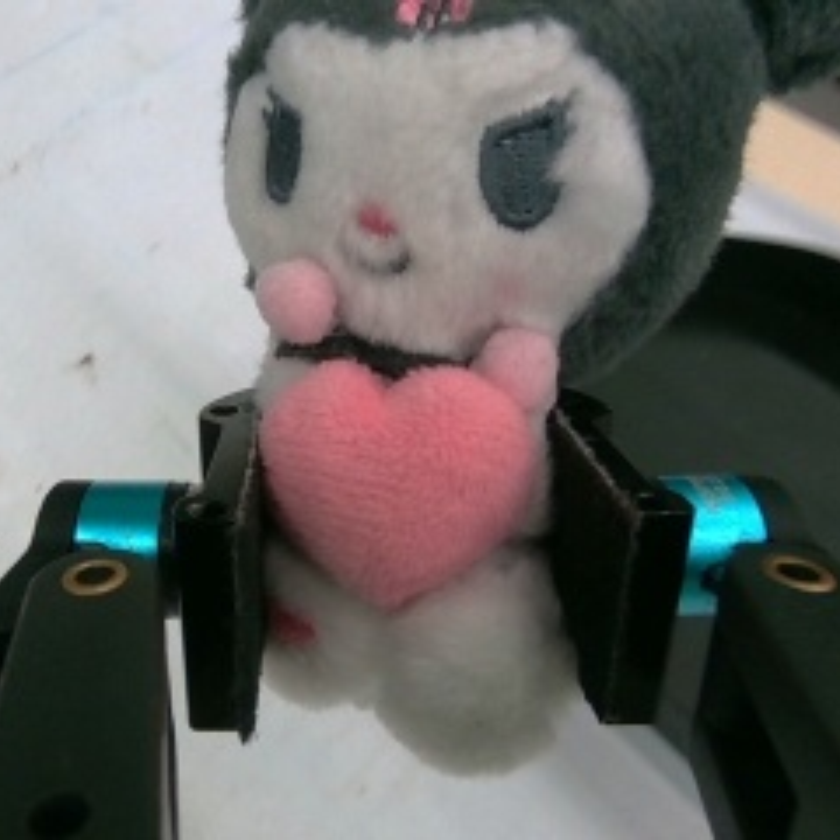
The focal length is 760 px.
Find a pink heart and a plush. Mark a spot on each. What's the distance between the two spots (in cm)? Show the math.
Pink heart: pixel (400, 484), depth ≈ 8.1 cm
Plush: pixel (418, 348), depth ≈ 8.5 cm
Offset across the image ≈ 1.5 cm
Depth offset = 8.5 - 8.1 = 0.4 cm
Straight-line distance = √(offset across the image² + depth offset²) = √(1.5² + 0.4²) = 1.6 cm
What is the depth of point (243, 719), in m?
0.080
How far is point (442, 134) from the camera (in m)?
0.075
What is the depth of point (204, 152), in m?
0.332
